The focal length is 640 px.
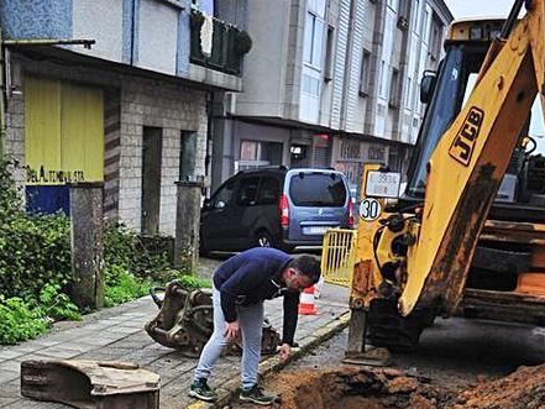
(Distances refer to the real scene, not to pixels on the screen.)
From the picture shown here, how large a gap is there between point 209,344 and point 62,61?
6.84 meters

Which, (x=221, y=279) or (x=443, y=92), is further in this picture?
(x=443, y=92)

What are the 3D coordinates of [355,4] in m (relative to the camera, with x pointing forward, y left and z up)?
(23.50, -2.88, 7.15)

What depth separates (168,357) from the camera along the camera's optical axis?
6195 mm

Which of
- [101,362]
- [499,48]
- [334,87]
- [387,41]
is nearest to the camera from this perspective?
[101,362]

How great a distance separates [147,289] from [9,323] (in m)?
3.11

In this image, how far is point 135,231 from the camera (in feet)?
39.0

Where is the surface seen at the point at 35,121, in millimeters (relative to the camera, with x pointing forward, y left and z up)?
(10193, 3922, 1374)

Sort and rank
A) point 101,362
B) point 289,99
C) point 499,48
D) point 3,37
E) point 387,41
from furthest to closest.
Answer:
point 387,41 > point 289,99 > point 3,37 > point 499,48 > point 101,362

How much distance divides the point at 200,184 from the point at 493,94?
5.48 metres

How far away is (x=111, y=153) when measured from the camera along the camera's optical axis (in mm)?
12214

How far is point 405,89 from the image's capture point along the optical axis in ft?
107

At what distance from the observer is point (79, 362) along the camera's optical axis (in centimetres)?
475

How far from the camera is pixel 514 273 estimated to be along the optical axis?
6.41 metres

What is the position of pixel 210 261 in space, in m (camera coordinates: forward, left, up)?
(13.74, 1.34, -1.22)

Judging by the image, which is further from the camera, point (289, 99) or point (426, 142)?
point (289, 99)

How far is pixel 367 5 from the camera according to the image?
25.6 metres

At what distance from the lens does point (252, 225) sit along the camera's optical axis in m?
13.5

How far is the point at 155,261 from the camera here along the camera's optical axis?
411 inches

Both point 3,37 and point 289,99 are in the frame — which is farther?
point 289,99

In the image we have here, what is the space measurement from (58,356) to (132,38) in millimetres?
6695

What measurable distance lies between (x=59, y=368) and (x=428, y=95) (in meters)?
4.77

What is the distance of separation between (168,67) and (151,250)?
373cm
